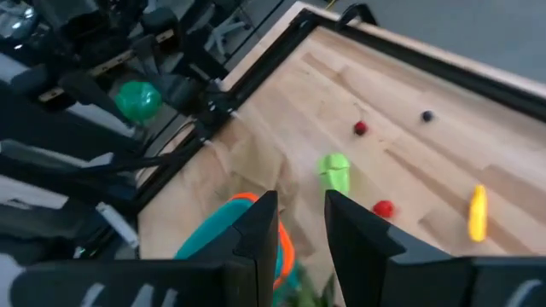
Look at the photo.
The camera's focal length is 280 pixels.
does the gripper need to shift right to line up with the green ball Nope.
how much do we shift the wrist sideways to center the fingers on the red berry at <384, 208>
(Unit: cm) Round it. 13 to the right
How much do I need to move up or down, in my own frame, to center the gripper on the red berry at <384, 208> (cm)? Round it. 14 down
